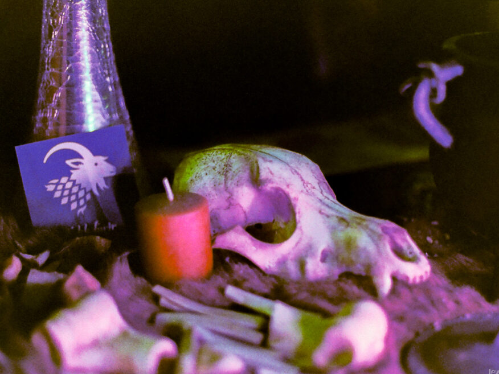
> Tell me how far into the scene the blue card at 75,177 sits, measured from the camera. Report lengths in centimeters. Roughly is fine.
38
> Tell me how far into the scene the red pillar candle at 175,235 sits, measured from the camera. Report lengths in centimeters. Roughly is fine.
34
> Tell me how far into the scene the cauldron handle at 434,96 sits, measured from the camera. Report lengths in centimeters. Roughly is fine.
35
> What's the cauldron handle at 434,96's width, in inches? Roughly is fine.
1
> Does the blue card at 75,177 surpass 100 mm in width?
no
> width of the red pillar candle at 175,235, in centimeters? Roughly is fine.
4
